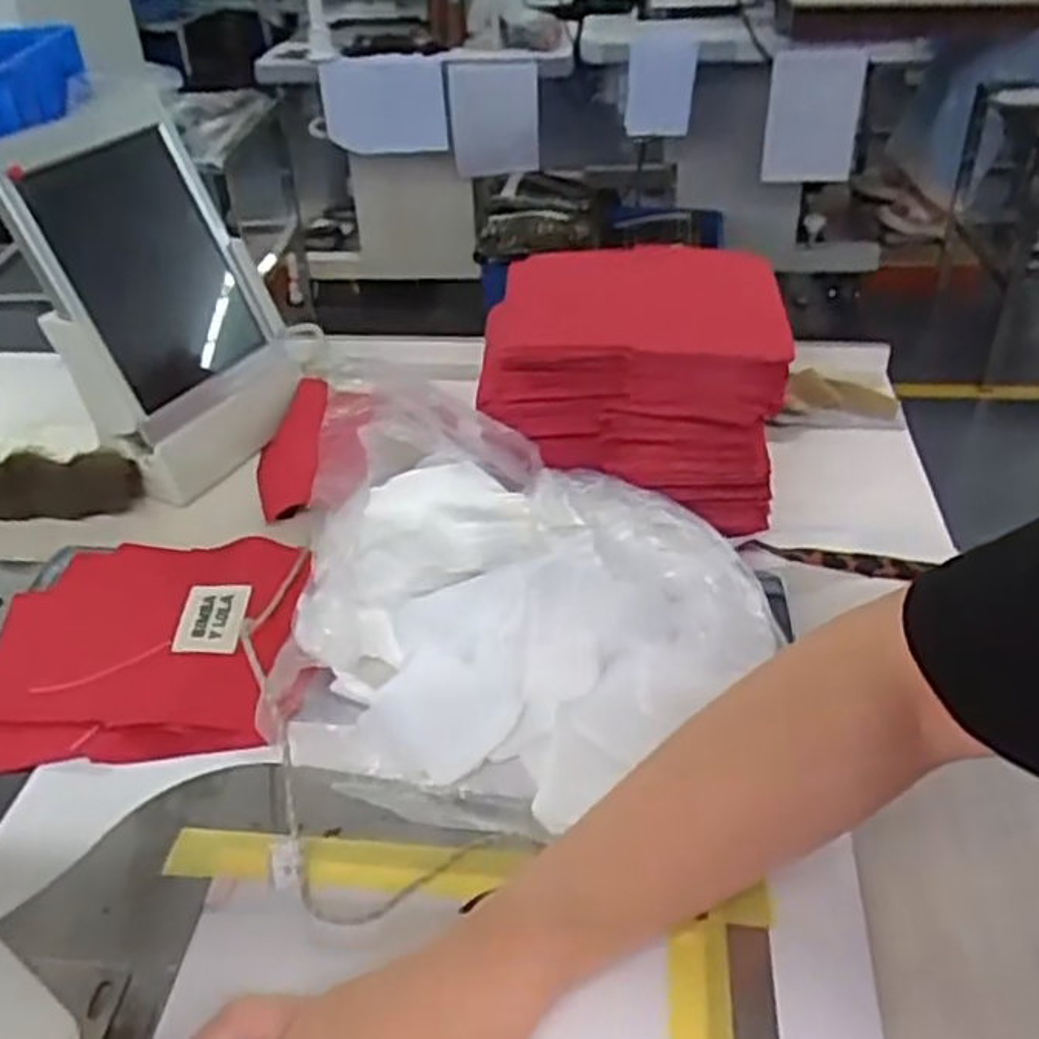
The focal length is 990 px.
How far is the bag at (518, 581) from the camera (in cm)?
49.4
